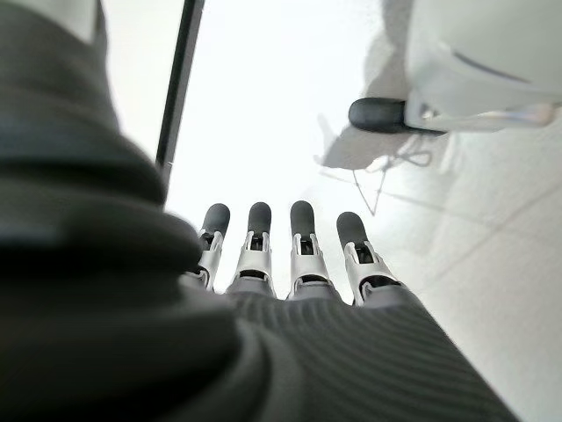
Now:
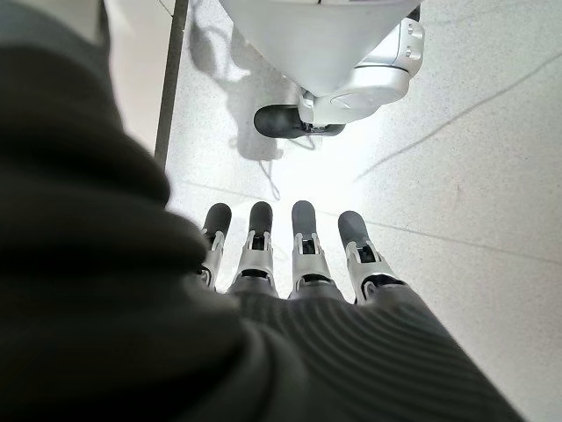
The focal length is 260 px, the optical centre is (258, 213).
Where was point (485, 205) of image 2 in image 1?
[497, 170]
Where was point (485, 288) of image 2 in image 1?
[488, 268]
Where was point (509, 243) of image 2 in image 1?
[525, 218]
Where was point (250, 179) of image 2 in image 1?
[248, 133]
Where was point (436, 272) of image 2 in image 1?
[430, 242]
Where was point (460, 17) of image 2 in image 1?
out of view
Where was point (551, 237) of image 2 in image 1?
out of view
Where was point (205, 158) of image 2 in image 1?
[210, 111]
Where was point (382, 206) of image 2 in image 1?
[375, 165]
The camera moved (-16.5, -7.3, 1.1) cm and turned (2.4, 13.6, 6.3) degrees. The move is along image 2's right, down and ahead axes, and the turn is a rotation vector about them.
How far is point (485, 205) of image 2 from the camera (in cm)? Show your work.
Same point in image 1: (497, 170)
Lens distortion: small
Without the rotation = (497, 170) rotated by (-2.4, -13.6, -6.3) degrees = (397, 168)
Parallax in x = 397 - 485 = -88 px
Pixels from centre = 397 - 258 = 139 px
Depth = (focal length · move right - pixels from centre · move ahead) / parallax = (260 · (-16.5) - 139 · 1.1) / (-88) = (-4290 - 152.9) / (-88) = -4442.9 / (-88) = 50.5 cm
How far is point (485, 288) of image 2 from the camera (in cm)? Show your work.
Same point in image 1: (488, 268)
Lens distortion: small
Without the rotation = (488, 268) rotated by (-2.4, -13.6, -6.3) degrees = (401, 251)
Parallax in x = 401 - 485 = -84 px
Pixels from centre = 401 - 258 = 143 px
Depth = (focal length · move right - pixels from centre · move ahead) / parallax = (260 · (-16.5) - 143 · 1.1) / (-84) = (-4290 - 157.3) / (-84) = -4447.3 / (-84) = 52.9 cm
